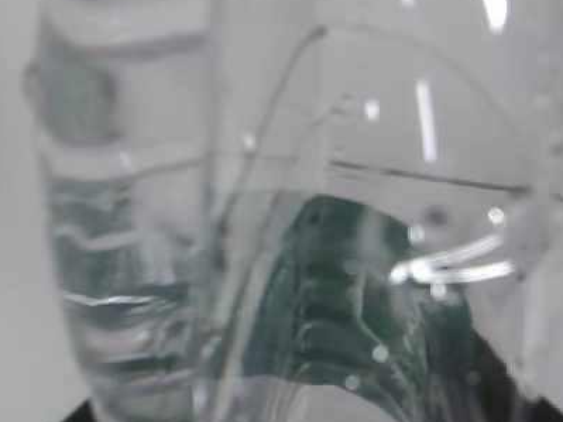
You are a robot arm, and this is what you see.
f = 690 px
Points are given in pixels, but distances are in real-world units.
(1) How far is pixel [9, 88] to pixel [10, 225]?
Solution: roughly 5.9 centimetres
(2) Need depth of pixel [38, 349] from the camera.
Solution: roughly 35.2 centimetres
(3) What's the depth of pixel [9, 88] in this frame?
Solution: roughly 29.8 centimetres
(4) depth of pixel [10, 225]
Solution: roughly 31.0 centimetres
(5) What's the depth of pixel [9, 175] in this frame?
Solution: roughly 30.5 centimetres
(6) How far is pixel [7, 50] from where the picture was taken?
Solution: roughly 29.4 centimetres
